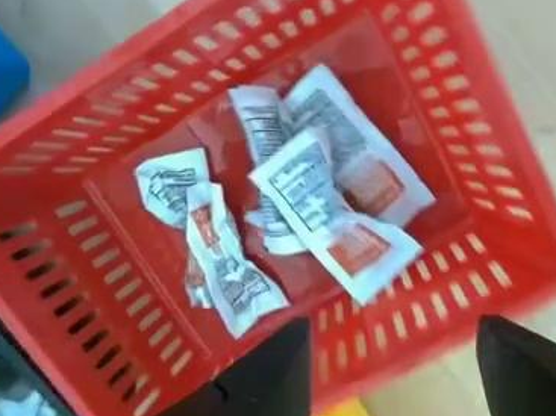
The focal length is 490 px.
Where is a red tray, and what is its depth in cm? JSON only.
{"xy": [494, 257], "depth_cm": 15.8}
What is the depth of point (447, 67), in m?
0.135
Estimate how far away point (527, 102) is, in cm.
17.3
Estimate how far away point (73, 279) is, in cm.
16.3
